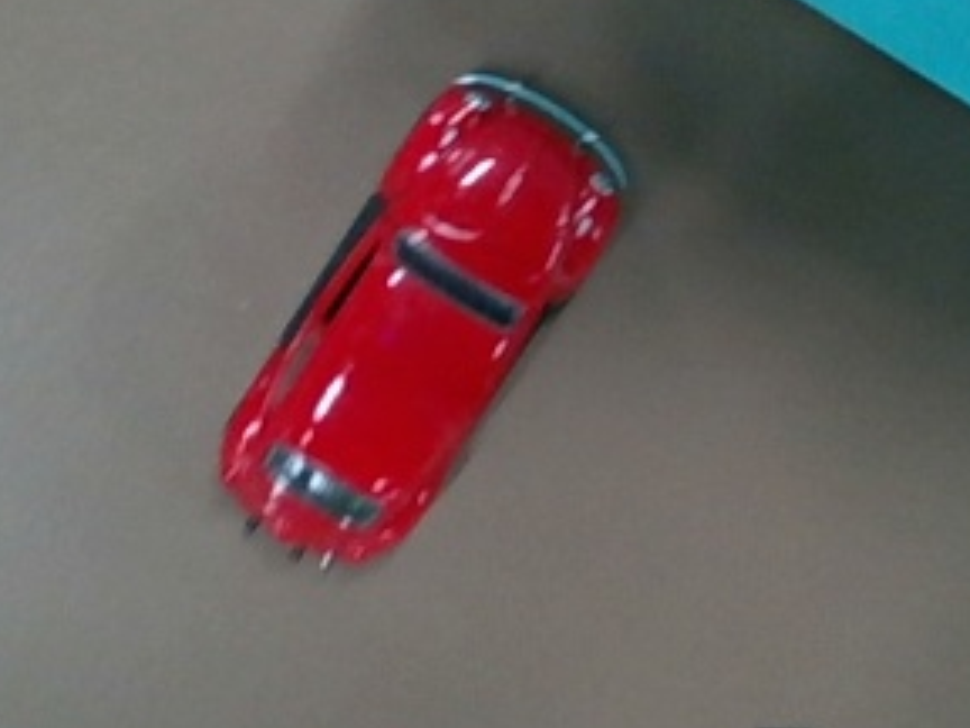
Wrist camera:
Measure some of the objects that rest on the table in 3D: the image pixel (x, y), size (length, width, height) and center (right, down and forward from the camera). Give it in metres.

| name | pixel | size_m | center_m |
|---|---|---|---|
| red toy car | [500, 203] | [0.110, 0.046, 0.027] | [-0.014, -0.009, 0.282] |

